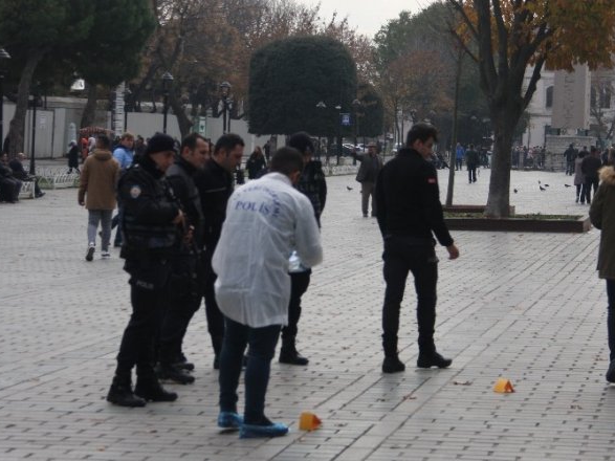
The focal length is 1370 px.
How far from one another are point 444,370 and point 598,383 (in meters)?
1.07

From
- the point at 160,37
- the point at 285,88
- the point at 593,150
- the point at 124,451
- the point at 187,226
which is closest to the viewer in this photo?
the point at 124,451

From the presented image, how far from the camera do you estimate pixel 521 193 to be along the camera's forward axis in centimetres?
4400

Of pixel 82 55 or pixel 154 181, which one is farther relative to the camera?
pixel 82 55

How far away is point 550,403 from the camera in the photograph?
8.09 meters

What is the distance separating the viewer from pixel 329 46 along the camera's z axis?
6639 cm

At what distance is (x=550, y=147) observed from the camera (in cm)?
7681

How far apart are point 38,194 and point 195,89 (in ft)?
117

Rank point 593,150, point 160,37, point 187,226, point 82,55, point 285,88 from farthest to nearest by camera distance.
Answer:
point 285,88, point 160,37, point 82,55, point 593,150, point 187,226

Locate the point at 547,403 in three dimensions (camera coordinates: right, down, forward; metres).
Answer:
(1.42, 1.03, 8.09)

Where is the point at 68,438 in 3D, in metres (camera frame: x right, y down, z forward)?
(-1.21, 1.06, 7.03)

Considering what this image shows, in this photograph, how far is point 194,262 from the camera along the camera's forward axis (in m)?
8.57

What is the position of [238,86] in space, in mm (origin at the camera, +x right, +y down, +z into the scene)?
(-3487, -7273, 69518)

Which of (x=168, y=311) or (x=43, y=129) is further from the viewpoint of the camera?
(x=43, y=129)

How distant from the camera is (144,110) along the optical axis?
77699 mm

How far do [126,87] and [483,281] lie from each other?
4713 cm

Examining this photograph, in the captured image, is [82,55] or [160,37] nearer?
[82,55]

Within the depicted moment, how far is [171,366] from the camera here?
28.4 feet

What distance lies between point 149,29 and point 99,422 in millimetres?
39308

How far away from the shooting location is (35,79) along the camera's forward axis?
4626cm

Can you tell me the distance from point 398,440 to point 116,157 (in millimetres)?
11946

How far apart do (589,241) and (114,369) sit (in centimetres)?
1432

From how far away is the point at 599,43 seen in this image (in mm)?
24940
